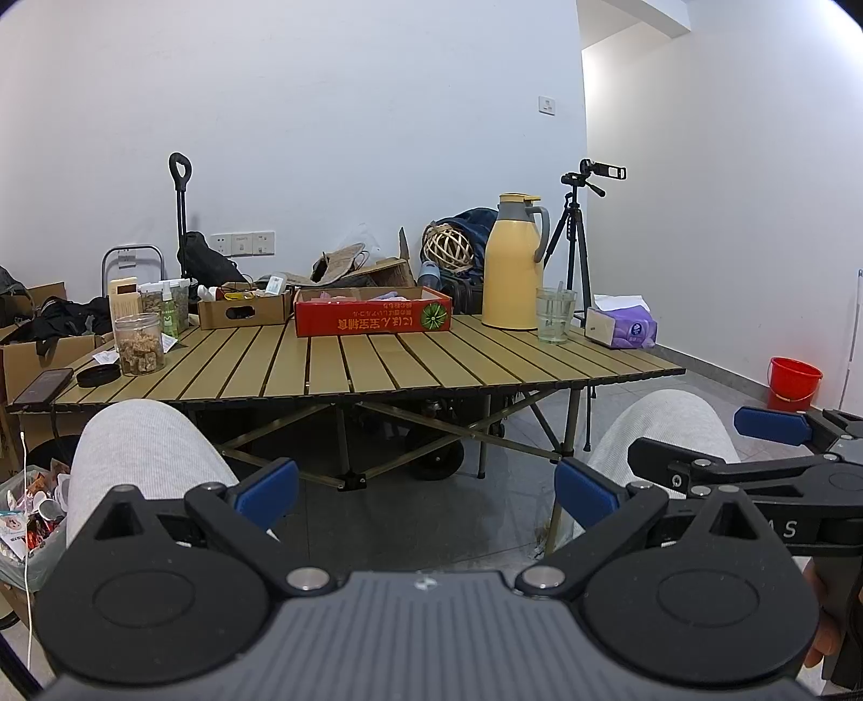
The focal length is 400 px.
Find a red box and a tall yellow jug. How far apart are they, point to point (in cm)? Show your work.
Red box: at (426, 310), depth ~ 82.4 cm
Tall yellow jug: at (516, 247), depth ~ 83.6 cm
Gap in the image plane ~ 24.2 cm
Depth gap = 83.6 - 82.4 = 1.2 cm
Total distance = sqrt(gap in the image plane**2 + depth gap**2) = sqrt(24.2**2 + 1.2**2) = 24.2 cm
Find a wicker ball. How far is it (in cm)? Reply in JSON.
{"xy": [445, 244], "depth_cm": 141.8}
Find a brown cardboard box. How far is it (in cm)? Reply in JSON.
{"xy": [262, 310], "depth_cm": 88.0}
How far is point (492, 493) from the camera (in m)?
1.099
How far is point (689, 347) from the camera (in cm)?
222.7
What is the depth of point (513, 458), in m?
1.276
